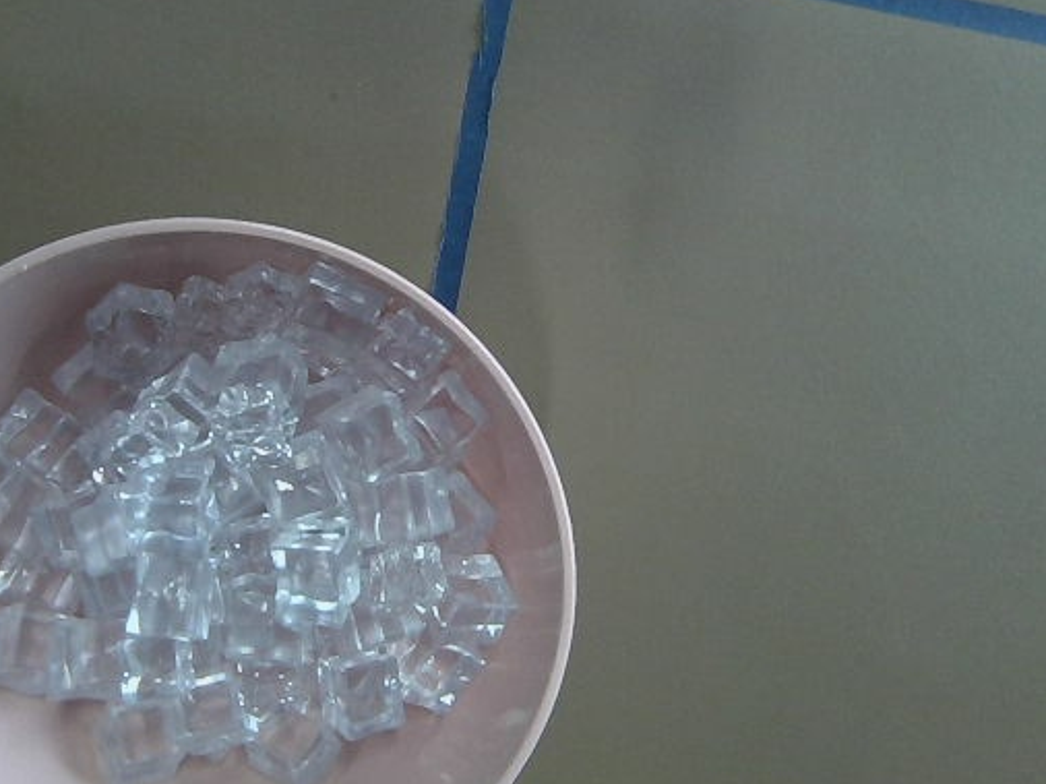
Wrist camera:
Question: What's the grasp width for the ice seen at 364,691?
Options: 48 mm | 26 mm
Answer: 26 mm

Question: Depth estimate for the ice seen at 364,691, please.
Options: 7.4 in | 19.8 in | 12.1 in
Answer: 12.1 in

